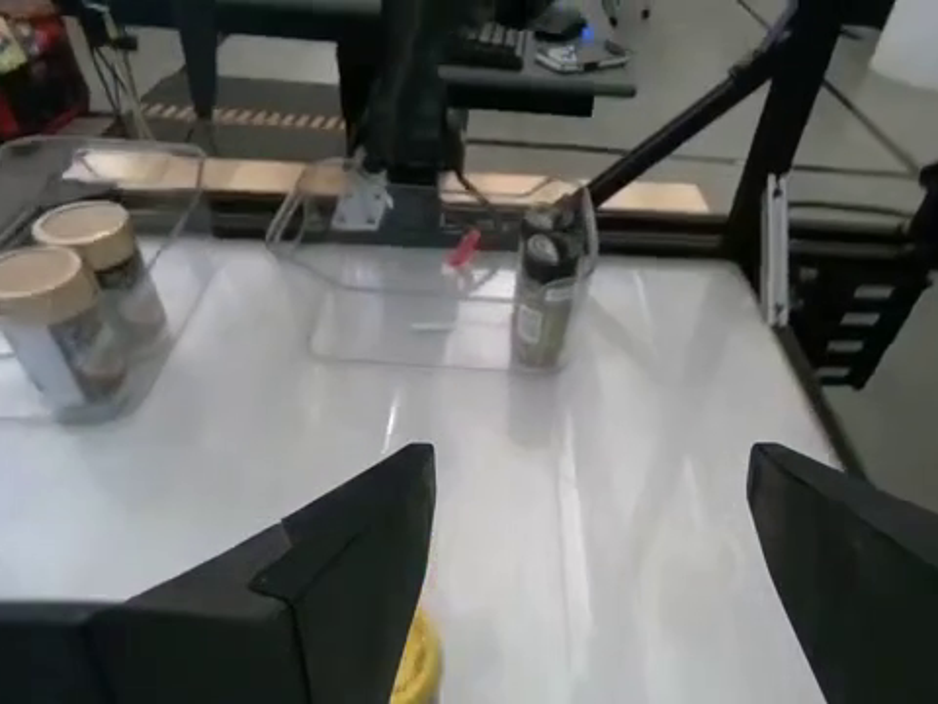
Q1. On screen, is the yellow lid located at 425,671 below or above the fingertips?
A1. The yellow lid located at 425,671 appears below the fingertips in the image.

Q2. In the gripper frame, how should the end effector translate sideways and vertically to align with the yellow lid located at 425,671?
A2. The in-plane displacement from the gripper axis to the yellow lid located at 425,671 amounts to 5.6 cm to the left and 14.9 cm down.

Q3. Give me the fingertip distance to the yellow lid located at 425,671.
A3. The Euclidean distance from the gripper fingertips to the yellow lid located at 425,671 is 18.7 cm.

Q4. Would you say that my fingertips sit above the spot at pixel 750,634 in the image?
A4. Yes.

